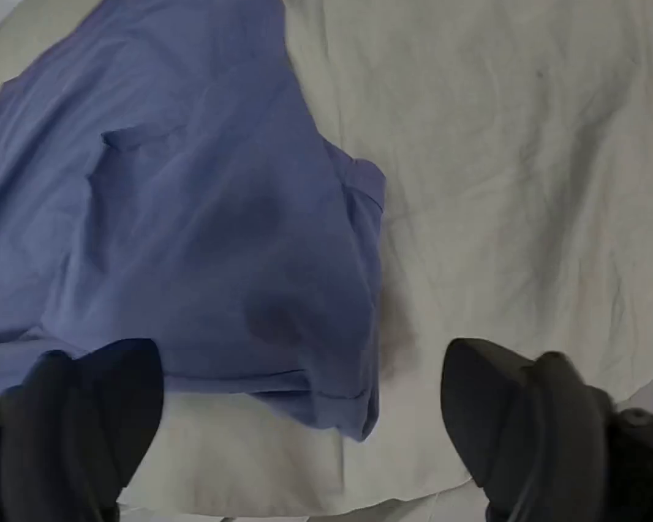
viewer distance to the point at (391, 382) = 164 millimeters
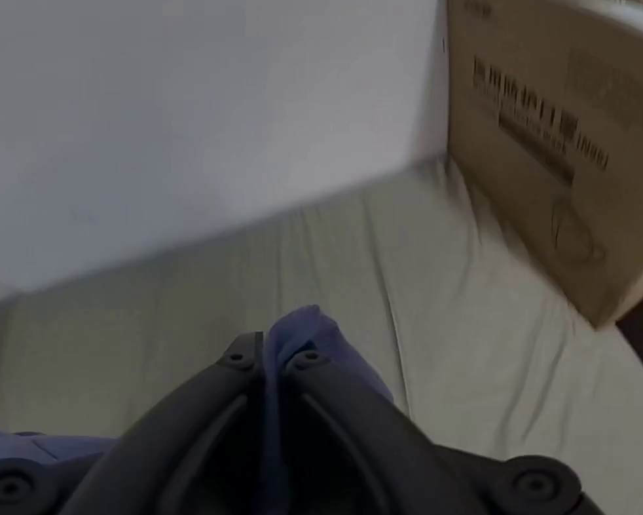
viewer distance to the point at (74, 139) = 620 millimeters
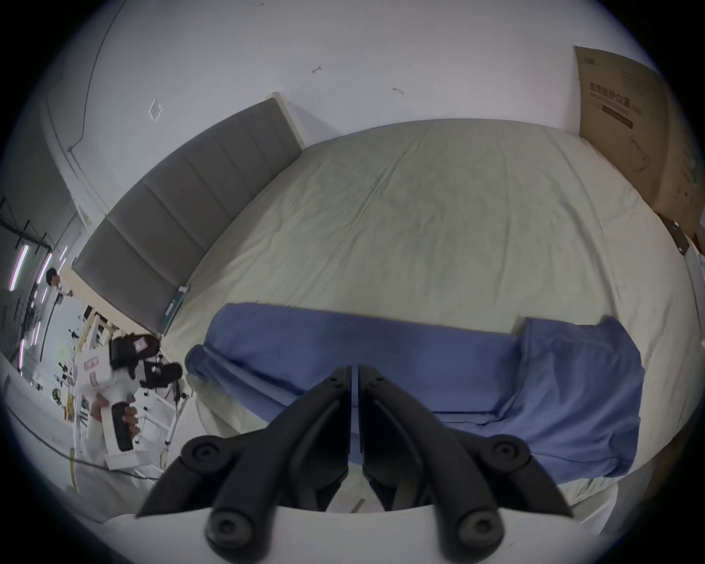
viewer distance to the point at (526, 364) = 154 millimeters
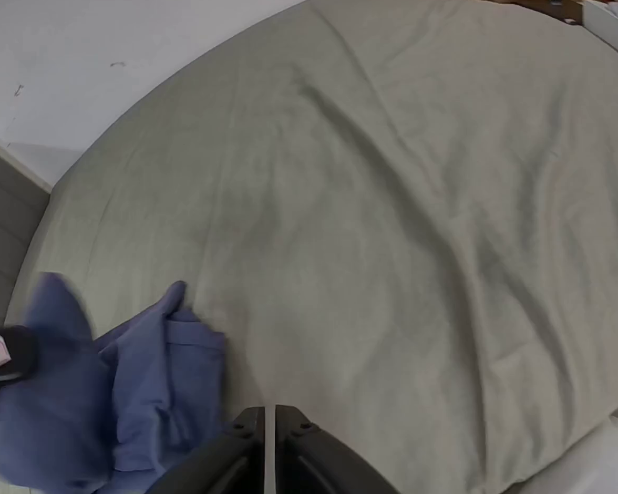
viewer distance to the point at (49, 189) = 925 millimeters
